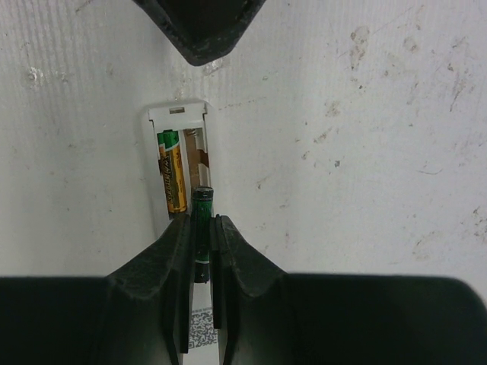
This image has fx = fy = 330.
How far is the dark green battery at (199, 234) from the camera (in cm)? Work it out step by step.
Physical size ≈ 4.4 cm
Opposite edges: (197, 282), (202, 186)
Size in the image = √((202 - 197)² + (282 - 186)²) = 96 px
Depth = focal length × physical size / size in the image = 330 × 4.4 / 96 = 15.1 cm
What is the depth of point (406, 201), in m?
0.218
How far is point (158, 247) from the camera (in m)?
0.103
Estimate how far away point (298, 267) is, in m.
0.218
